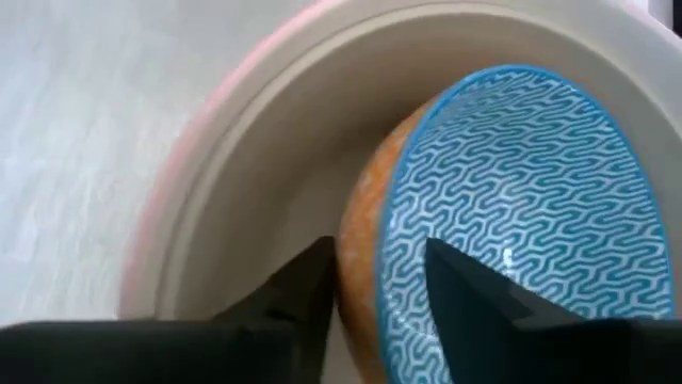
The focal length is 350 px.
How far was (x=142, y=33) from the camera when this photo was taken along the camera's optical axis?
0.173 metres

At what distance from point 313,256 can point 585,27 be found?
120 millimetres

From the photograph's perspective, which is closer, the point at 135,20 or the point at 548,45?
the point at 548,45

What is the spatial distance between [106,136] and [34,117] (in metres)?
0.030

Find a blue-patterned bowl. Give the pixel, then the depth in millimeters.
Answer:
(512, 213), 127 millimeters

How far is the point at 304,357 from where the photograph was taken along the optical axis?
0.212ft

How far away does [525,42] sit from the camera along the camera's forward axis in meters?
0.120

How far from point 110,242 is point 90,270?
1.4 centimetres

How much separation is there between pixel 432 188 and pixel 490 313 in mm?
58

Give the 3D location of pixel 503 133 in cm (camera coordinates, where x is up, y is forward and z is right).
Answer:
(2.1, 11.9, 5.6)

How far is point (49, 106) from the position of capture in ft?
0.522

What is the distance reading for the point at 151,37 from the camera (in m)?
0.174

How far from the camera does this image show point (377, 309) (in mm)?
78

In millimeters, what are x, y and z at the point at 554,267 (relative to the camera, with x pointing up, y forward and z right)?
(-27, 125, 78)

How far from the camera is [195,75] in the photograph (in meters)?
0.175

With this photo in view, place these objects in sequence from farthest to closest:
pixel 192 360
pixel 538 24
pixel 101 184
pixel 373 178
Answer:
1. pixel 101 184
2. pixel 538 24
3. pixel 373 178
4. pixel 192 360

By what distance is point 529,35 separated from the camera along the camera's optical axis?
11.9 cm
